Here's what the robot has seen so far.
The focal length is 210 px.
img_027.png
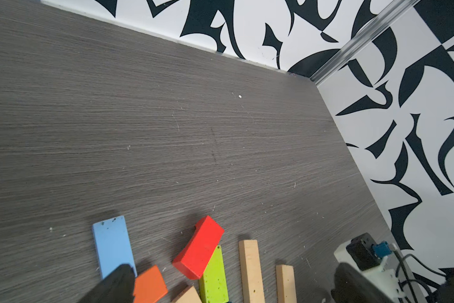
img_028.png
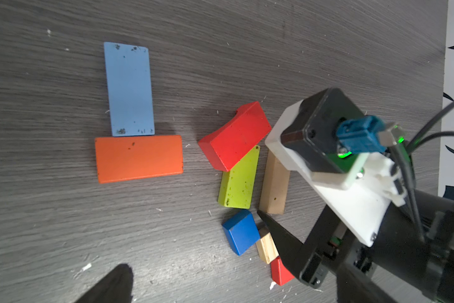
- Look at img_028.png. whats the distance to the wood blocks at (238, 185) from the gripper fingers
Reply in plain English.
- The gap between the jaw tips and the wood blocks at (238, 185) is about 11.4 cm.
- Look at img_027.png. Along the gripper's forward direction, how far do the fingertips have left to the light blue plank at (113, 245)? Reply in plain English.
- Counting only the direction the gripper points, the light blue plank at (113, 245) is ahead of the jaw tips by 9.2 cm.
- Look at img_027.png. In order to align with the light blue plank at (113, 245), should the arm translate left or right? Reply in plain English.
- To line up with the light blue plank at (113, 245), the gripper must shift left.
